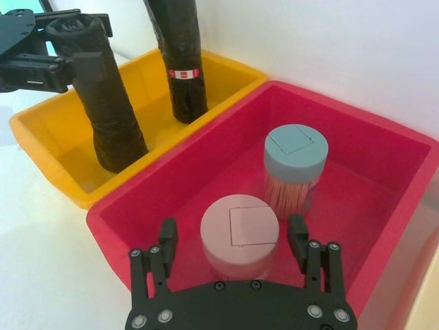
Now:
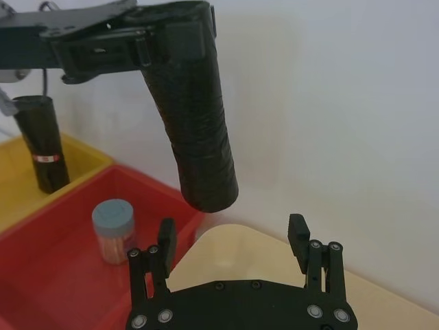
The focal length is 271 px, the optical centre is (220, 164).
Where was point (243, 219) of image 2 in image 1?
out of view
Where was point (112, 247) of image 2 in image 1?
[290, 197]
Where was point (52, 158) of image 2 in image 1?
[191, 73]
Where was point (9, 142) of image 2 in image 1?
[141, 60]
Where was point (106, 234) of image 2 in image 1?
[288, 176]
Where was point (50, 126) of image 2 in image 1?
[191, 22]
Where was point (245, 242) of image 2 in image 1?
out of view
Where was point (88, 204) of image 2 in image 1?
[240, 135]
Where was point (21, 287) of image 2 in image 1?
hidden
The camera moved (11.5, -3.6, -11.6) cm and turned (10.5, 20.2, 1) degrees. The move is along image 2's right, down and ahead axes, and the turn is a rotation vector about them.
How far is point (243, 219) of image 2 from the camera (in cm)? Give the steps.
In image 1: out of view, so can't triangulate
Estimated depth ≈ 37.6 cm
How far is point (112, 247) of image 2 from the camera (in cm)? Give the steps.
In image 1: (290, 197)
Lens distortion: small
Without the rotation = (290, 197) rotated by (-10.5, -20.2, -1) degrees = (194, 248)
Parallax in x = 194 - 112 = 82 px
Pixels from centre = 194 - 220 = -26 px
Depth = (focal length · move right - pixels from centre · move ahead) / parallax = (271 · 11.5 - (-26) · (-11.6)) / 82 = (3116.5 - 301.6) / 82 = 2814.9 / 82 = 34.3 cm
